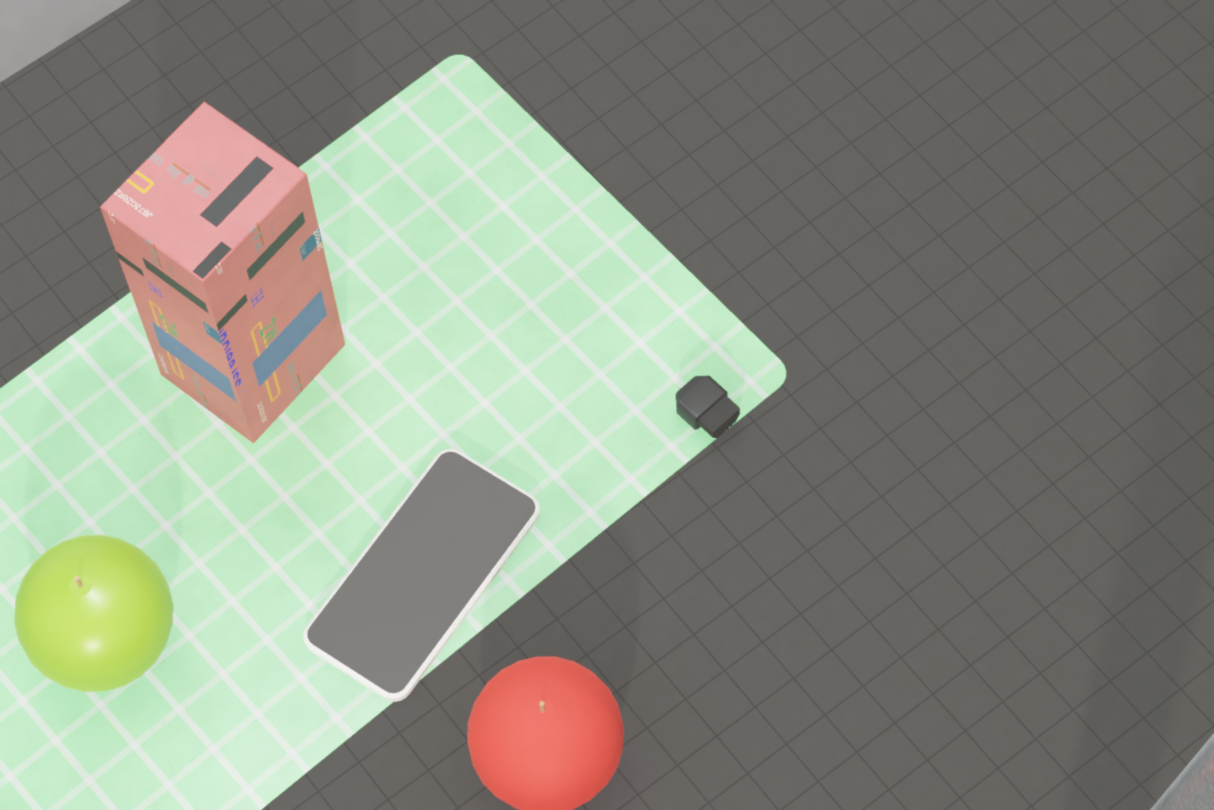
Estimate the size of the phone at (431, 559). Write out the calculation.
Actual size: about 14.1 cm
Opposite edges: (347, 674), (495, 473)
Size in pixels = sqrt((495 - 347)^2 + (674 - 473)^2) = 250 px
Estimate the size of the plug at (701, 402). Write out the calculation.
Actual size: about 3.5 cm
Opposite edges: (684, 385), (727, 428)
Size in pixels = sqrt((727 - 684)^2 + (428 - 385)^2) = 61 px
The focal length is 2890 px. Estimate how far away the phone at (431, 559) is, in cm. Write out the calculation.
Depth = focal length * actual size / size in pixels = 2890 * 14.1 / 250 = 163.0 cm
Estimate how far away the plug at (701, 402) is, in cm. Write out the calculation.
Depth = focal length * actual size / size in pixels = 2890 * 3.5 / 61 = 165.8 cm
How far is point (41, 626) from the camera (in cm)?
150.9
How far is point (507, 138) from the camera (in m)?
1.713
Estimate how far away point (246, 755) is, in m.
1.548
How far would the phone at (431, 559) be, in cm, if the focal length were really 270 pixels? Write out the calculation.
Depth = focal length * actual size / size in pixels = 270 * 14.1 / 250 = 15.2 cm
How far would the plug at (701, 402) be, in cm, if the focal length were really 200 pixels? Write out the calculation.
Depth = focal length * actual size / size in pixels = 200 * 3.5 / 61 = 11.5 cm
